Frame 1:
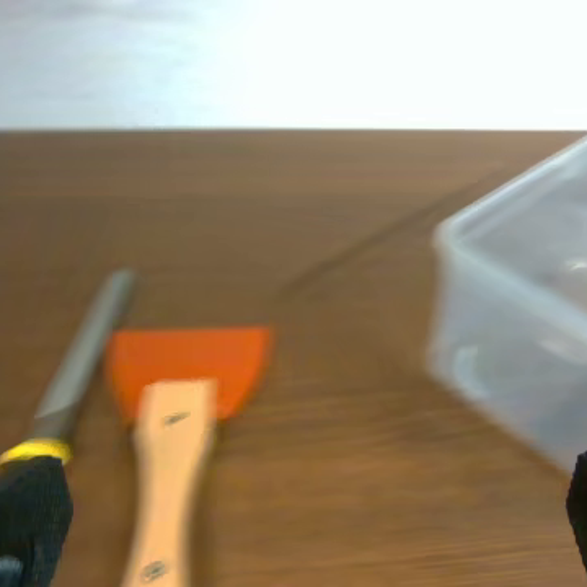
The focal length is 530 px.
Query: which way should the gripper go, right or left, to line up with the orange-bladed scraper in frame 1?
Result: left
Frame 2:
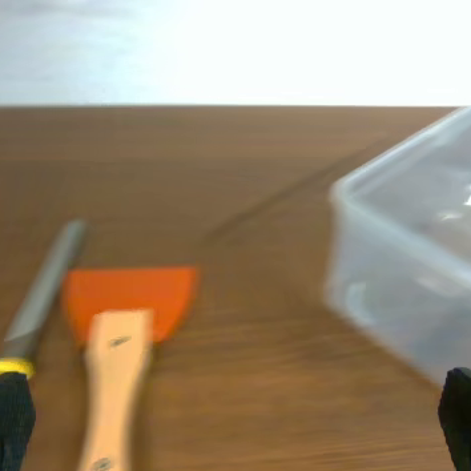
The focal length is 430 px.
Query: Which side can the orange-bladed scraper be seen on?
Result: left
